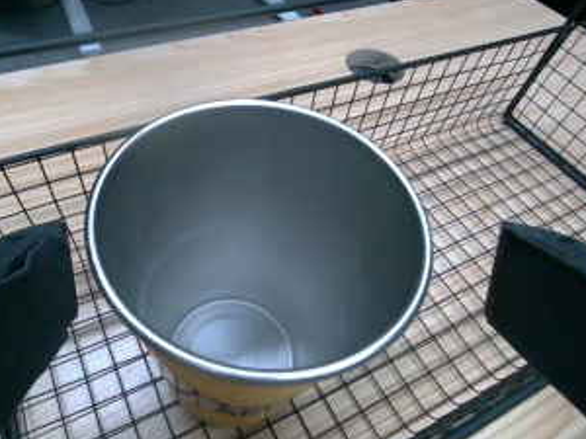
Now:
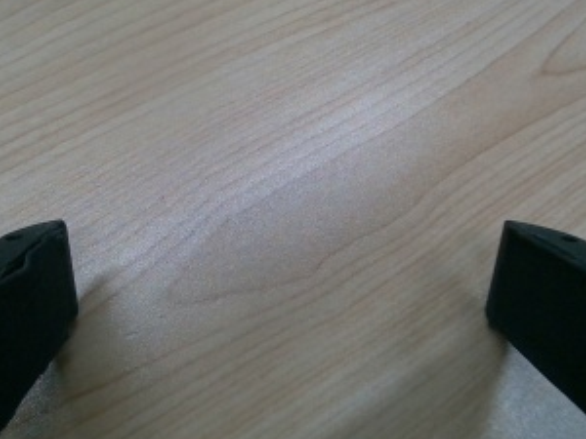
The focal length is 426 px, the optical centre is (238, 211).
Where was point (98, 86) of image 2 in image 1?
out of view
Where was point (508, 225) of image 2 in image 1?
on the gripper
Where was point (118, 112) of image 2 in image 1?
out of view
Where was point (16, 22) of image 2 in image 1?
out of view
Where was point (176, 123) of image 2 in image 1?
out of view
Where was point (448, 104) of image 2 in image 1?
out of view
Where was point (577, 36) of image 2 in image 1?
out of view
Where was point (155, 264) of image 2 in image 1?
out of view
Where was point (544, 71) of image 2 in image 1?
out of view
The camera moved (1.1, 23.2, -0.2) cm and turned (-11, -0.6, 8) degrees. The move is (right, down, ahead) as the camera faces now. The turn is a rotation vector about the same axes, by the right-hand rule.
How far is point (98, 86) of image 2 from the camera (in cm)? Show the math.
Match in image 1: out of view, so can't triangulate
Depth ≈ 12.5 cm
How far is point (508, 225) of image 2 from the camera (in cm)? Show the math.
Match in image 1: it moves with the camera, so can't triangulate
Depth ≈ 8.0 cm
